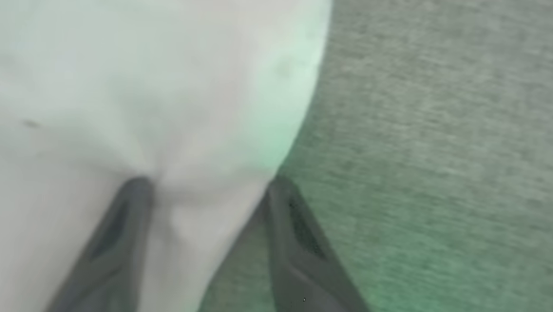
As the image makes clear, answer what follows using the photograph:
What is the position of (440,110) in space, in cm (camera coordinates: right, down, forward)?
(3.4, -1.0, 10.6)

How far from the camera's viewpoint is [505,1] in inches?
4.28

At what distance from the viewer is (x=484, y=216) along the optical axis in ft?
0.355

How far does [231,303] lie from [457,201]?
0.052 meters

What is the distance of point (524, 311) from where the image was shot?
110 mm

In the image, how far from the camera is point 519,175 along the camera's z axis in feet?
0.359

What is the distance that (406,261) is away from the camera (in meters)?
0.105

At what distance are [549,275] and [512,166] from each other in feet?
0.078

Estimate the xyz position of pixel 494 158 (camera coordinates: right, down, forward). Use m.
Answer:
(0.045, 0.000, 0.108)

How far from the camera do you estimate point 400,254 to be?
4.13 inches

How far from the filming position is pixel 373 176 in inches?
4.09

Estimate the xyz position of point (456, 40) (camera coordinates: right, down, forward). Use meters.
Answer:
(0.038, -0.025, 0.107)

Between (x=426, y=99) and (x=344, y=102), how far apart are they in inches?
0.69

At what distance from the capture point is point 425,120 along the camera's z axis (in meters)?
0.106

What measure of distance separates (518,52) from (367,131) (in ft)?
0.124

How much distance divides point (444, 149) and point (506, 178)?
1.5 cm

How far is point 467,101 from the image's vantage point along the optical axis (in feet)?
0.352
